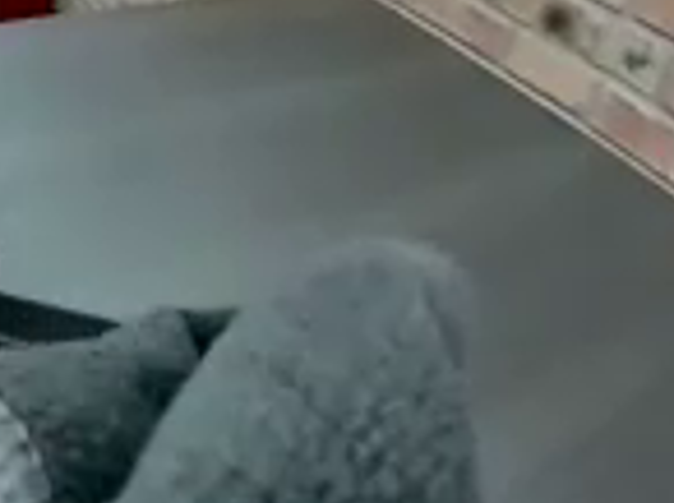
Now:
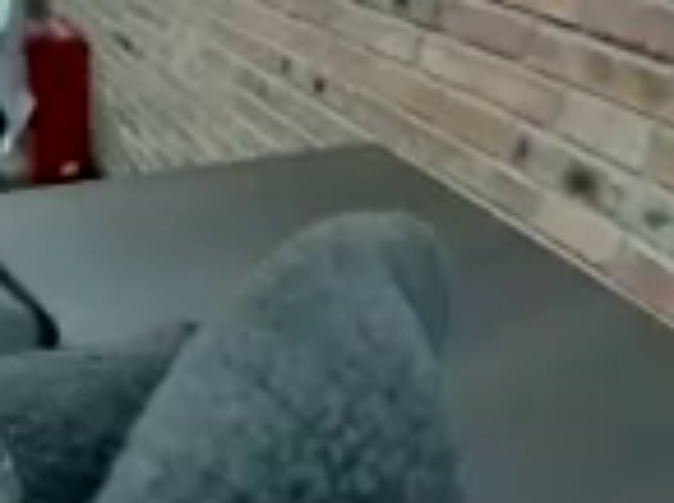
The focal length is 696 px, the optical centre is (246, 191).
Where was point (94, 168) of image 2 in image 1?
[52, 12]
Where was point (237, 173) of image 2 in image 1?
[195, 7]
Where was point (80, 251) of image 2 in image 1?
[23, 85]
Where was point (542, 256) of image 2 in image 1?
[512, 97]
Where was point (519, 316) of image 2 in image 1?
[487, 156]
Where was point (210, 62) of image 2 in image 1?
out of view
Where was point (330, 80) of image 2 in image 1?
out of view
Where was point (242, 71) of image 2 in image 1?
out of view
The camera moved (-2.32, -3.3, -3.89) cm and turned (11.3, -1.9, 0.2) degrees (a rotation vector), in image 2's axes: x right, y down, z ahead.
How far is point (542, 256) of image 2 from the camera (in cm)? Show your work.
In image 1: (512, 97)
Lens distortion: too large to triangulate
Depth ≈ 76.1 cm
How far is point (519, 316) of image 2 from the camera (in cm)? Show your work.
In image 1: (487, 156)
Lens distortion: too large to triangulate
Depth ≈ 64.7 cm
